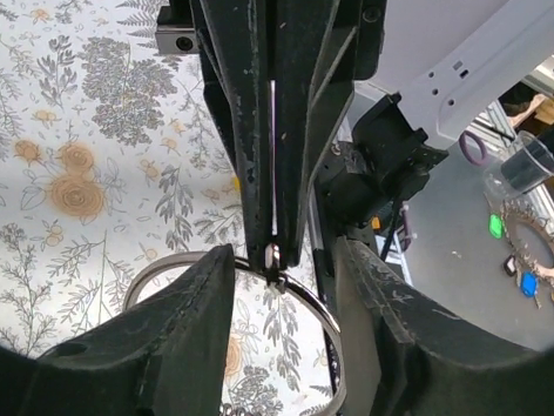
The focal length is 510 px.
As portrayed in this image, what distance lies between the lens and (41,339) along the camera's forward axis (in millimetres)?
344

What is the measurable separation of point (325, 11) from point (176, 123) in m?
0.436

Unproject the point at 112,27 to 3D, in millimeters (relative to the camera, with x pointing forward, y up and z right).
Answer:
(568, 204, -187)

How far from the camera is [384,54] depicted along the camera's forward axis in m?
0.808

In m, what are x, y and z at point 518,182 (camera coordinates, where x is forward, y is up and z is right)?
(0.816, 0.042, 0.398)

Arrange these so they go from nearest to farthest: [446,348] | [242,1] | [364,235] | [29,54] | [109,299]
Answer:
1. [446,348]
2. [242,1]
3. [109,299]
4. [29,54]
5. [364,235]

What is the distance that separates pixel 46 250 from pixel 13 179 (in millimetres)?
68

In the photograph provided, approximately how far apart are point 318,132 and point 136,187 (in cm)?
33.4

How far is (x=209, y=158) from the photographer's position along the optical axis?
0.530 meters

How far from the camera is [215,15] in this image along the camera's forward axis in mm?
118

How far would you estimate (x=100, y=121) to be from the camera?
1.575ft

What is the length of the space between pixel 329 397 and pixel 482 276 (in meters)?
0.332

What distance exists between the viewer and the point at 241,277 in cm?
46.1

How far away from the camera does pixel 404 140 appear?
475 millimetres

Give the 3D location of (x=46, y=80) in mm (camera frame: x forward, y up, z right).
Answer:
(475, 120, -217)

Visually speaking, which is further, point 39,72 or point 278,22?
point 39,72

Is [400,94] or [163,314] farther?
[400,94]

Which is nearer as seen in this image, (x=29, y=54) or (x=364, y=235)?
(x=29, y=54)

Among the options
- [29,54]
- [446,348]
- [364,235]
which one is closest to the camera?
[446,348]

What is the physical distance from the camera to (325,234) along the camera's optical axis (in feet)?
1.797

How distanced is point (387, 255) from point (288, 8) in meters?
0.496

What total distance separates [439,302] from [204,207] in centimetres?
29.8

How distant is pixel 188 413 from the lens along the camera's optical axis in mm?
82
